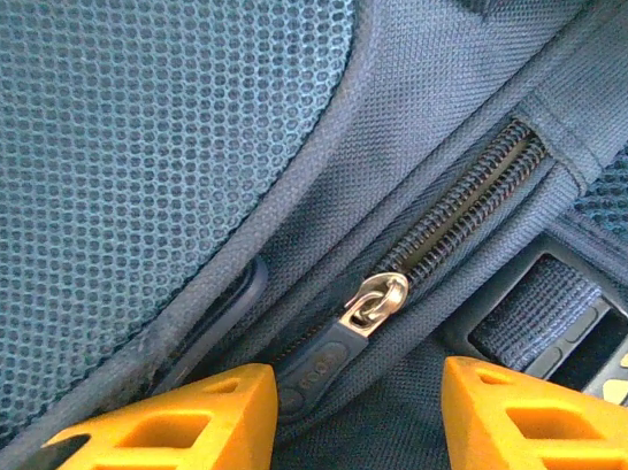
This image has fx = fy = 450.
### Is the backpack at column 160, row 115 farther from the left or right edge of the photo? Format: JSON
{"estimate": "right"}

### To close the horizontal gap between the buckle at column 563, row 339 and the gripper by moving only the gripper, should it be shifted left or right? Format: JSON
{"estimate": "right"}

